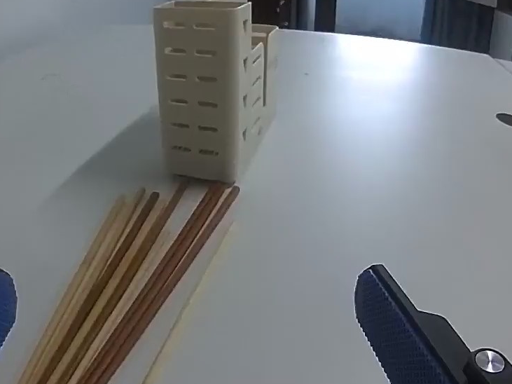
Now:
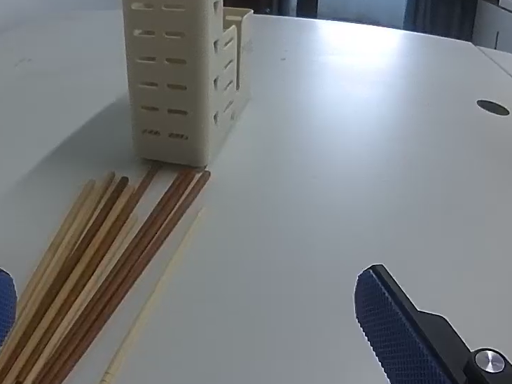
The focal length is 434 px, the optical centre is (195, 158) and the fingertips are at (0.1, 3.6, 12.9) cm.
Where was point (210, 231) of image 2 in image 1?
[240, 245]
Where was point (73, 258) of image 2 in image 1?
[107, 272]
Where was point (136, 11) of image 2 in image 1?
[167, 29]
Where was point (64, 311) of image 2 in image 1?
[99, 324]
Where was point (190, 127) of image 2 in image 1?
[220, 143]
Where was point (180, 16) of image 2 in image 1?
[211, 35]
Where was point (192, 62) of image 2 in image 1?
[223, 79]
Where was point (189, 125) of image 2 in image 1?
[219, 141]
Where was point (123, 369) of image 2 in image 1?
[160, 381]
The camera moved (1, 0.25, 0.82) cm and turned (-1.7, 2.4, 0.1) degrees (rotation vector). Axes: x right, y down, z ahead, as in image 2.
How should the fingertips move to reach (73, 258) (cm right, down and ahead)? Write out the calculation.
Same point in image 1: (107, 272)
Lens distortion: too large to triangulate
Estimated depth ≈ 29.0 cm
Right of the camera ≈ -8.6 cm
Down from the camera ≈ 7.0 cm
Offset = (right, down, depth) − fingertips = (-8.6, 7.0, 29.0) − (0.1, 3.6, 12.9) = (-8.7, 3.4, 16.1) cm
Would the fingertips close on that exact spot? no
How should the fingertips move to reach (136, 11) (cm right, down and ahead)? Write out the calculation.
Same point in image 1: (167, 29)
Lens distortion: too large to triangulate
Estimated depth ≈ 34.1 cm
Right of the camera ≈ -4.9 cm
Down from the camera ≈ -12.1 cm
Offset = (right, down, depth) − fingertips = (-4.9, -12.1, 34.1) − (0.1, 3.6, 12.9) = (-5.0, -15.7, 21.2) cm
Would the fingertips close on that exact spot? no
